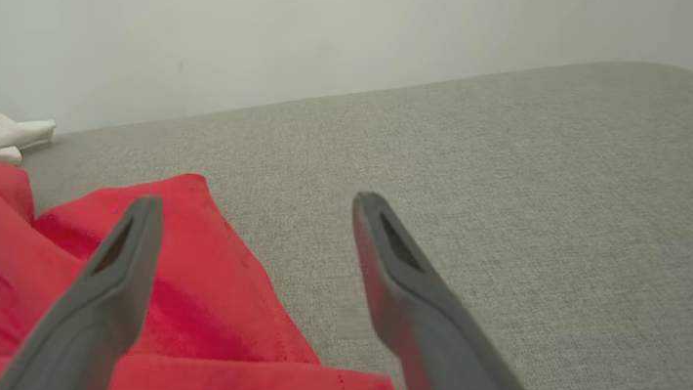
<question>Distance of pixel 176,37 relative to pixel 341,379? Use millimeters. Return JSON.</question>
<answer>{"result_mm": 520}</answer>
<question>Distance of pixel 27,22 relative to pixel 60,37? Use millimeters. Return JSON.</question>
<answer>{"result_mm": 42}</answer>
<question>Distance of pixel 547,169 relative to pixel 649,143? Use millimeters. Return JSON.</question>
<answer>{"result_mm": 75}</answer>
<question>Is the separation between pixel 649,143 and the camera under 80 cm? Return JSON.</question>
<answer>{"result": true}</answer>
